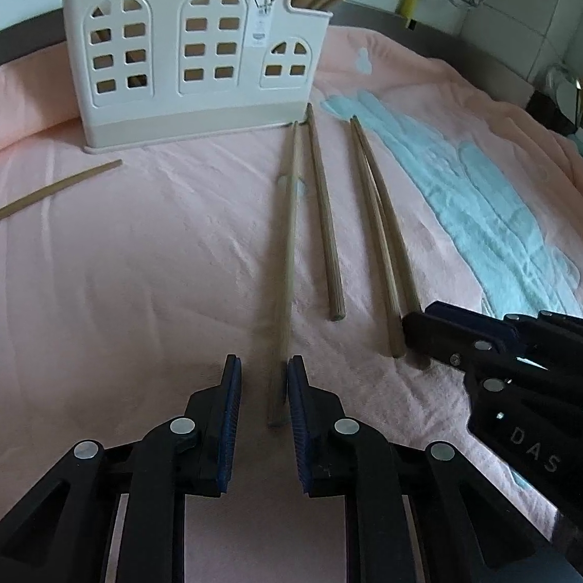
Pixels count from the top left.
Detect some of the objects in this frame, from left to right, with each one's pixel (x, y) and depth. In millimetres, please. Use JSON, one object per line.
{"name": "wooden chopstick", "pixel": [277, 415], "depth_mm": 119}
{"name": "wooden chopstick", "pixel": [335, 293], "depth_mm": 153}

